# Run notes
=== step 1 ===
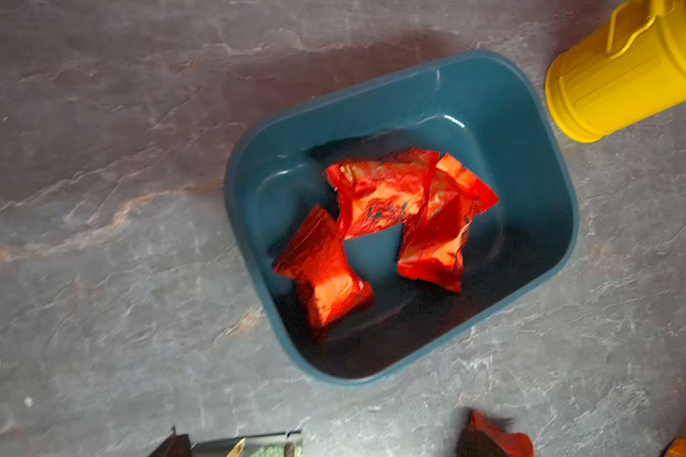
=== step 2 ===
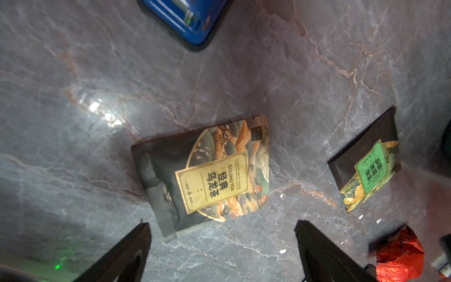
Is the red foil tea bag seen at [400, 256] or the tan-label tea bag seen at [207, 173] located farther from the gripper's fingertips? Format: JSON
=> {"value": "red foil tea bag"}
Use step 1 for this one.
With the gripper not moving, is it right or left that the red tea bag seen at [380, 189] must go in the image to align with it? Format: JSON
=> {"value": "left"}
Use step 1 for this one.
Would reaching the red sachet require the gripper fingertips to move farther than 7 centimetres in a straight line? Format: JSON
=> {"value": true}
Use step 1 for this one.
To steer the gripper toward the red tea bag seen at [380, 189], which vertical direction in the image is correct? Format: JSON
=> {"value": "up"}
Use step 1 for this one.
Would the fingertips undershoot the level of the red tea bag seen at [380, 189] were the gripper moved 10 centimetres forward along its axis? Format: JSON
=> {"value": true}
